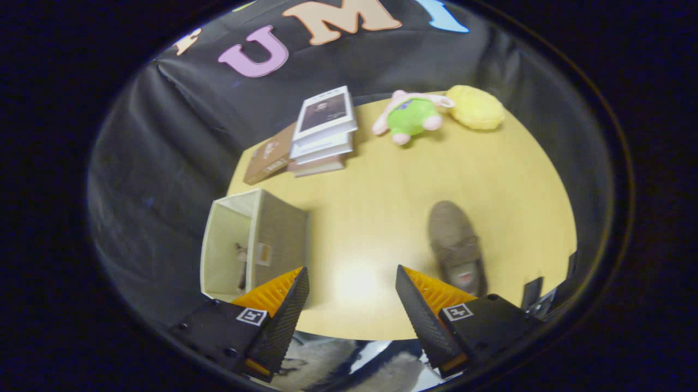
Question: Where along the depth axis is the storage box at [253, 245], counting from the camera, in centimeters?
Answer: Maybe 24.9 cm.

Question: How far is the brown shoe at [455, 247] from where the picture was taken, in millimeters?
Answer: Roughly 231 mm from the viewpoint.

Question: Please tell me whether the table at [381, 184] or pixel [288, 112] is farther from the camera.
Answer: Pixel [288, 112], by depth.

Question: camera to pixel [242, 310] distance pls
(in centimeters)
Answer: 6.2 cm, roughly.

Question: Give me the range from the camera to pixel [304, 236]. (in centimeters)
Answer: About 40.6 cm.

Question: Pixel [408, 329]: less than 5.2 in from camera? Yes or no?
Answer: No.

